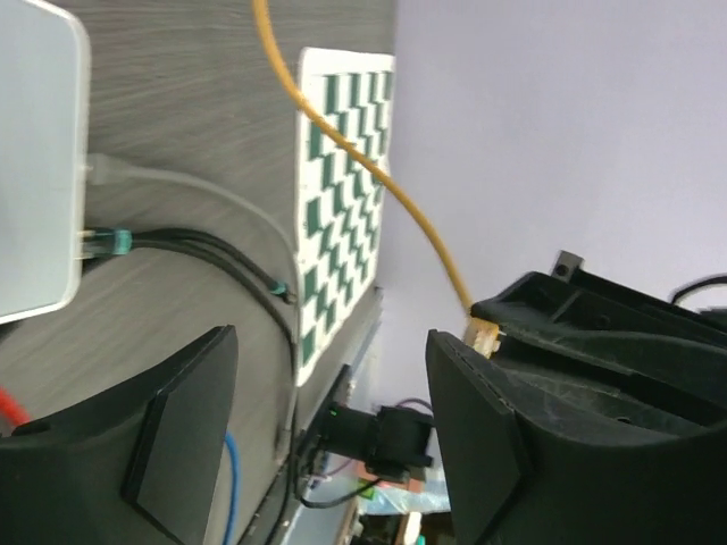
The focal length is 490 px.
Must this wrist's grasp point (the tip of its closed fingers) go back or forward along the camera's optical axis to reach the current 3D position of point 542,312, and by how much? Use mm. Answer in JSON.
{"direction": "forward", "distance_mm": 75}

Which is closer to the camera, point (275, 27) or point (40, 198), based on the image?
point (40, 198)

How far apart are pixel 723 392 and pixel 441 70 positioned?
604mm

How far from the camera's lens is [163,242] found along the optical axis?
255mm

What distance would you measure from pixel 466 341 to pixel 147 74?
193 millimetres

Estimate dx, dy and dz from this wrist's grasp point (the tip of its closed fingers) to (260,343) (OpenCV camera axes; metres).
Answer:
(-0.078, 0.042, 0.270)

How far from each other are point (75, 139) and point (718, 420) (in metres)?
0.27

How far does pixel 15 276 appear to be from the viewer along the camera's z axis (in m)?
0.16

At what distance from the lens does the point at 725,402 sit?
20.3cm

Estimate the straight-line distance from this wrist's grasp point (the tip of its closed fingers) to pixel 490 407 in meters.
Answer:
0.07

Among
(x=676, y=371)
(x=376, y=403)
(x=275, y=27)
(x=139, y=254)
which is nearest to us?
(x=676, y=371)

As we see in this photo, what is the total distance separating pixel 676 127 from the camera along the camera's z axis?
66.5cm

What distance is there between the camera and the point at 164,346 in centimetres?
28.3

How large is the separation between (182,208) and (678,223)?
0.71m

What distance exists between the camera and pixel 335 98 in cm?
48.6

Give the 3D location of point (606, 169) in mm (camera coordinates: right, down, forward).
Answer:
(342, -146, 710)

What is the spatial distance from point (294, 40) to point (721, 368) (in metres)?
0.34

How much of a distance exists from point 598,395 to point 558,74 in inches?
23.18

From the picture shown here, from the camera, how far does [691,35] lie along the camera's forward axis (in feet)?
2.02

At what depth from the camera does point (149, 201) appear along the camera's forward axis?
248 mm

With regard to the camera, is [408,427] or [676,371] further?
[408,427]

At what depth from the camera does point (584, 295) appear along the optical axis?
23.8 cm

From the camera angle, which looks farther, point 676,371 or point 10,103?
point 676,371

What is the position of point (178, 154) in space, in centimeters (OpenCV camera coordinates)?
(-10.2, -6.5, 26.5)

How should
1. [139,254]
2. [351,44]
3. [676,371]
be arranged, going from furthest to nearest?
[351,44] > [139,254] > [676,371]

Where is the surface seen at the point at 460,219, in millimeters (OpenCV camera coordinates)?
(155, -85, 799)

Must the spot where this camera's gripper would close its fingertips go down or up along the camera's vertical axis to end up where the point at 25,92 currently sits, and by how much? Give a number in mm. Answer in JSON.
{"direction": "up", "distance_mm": 76}
